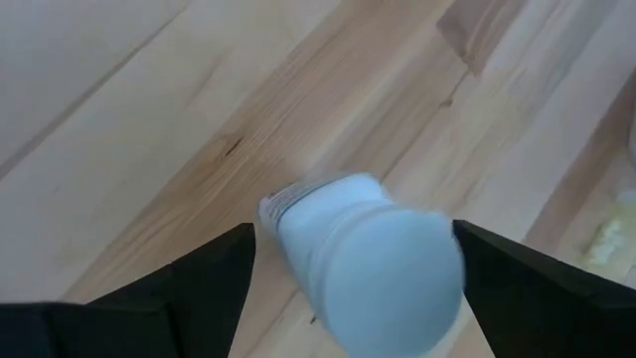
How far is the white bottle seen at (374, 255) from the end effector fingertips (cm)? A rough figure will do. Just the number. 3
